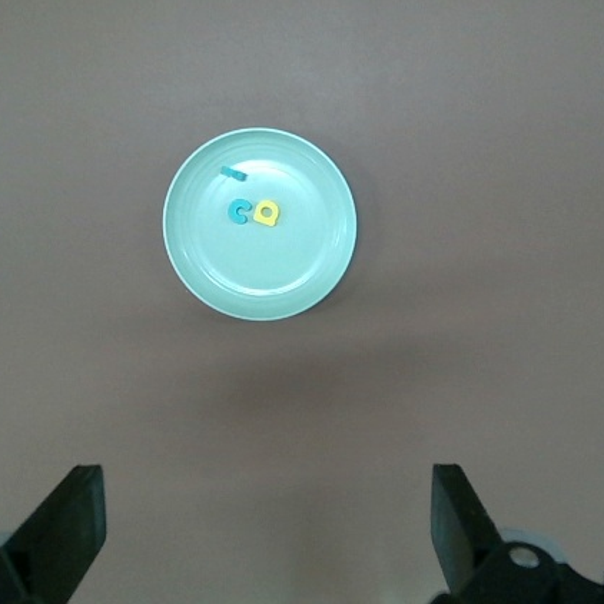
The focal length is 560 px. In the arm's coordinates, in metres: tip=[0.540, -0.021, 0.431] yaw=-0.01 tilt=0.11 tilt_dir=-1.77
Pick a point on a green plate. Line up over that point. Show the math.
Green plate: at (315, 261)
Spot straight below the gripper: (304, 245)
Error right in the picture ≈ 0.012 m
Error up in the picture ≈ -0.017 m
Picture right, in the arm's axes = (cos(yaw), sin(yaw)) = (cos(-0.01), sin(-0.01)) = (1.000, -0.010)
Picture up, in the arm's axes = (-sin(yaw), cos(yaw)) = (0.010, 1.000)
Move = error right · picture right + error up · picture up = 0.012 · (1.000, -0.010) + (-0.017) · (0.010, 1.000) = (0.012, -0.017) m
Target = tip + move = (0.540, -0.021) + (0.012, -0.017) = (0.552, -0.038) m
Distance to move = √(0.012² + (-0.017)²) = 0.021 m
Already lined up (within 0.02 m)? 0.021 ≥ 0.02, so no
